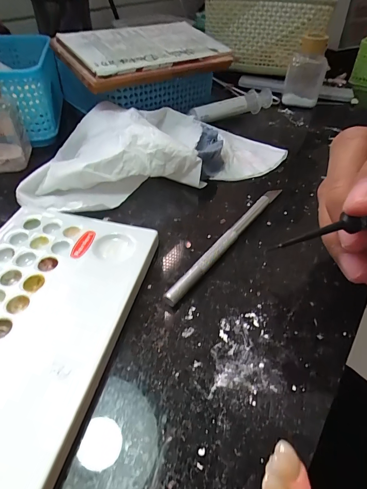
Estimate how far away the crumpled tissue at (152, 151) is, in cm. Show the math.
Edge pixels: (18, 204), (279, 148)
True span parallel to the image plane ≈ 22.1 cm
Span in pixels = √((279 - 18)² + (204 - 148)²) = 267 px
Focal length ≈ 310 px
Depth = focal length × true span / span in pixels = 310 × 22.1 / 267 = 25.7 cm
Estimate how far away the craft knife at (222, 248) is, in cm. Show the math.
Edge pixels: (273, 190), (166, 303)
True span parallel to the image plane ≈ 10.2 cm
Span in pixels = √((273 - 166)² + (303 - 190)²) = 156 px
Depth = focal length × true span / span in pixels = 310 × 10.2 / 156 = 20.3 cm
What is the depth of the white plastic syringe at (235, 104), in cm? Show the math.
Edge pixels: (195, 119), (272, 95)
True span parallel to the image plane ≈ 8.8 cm
Span in pixels = √((272 - 195)² + (119 - 95)²) = 81 px
Depth = focal length × true span / span in pixels = 310 × 8.8 / 81 = 33.7 cm
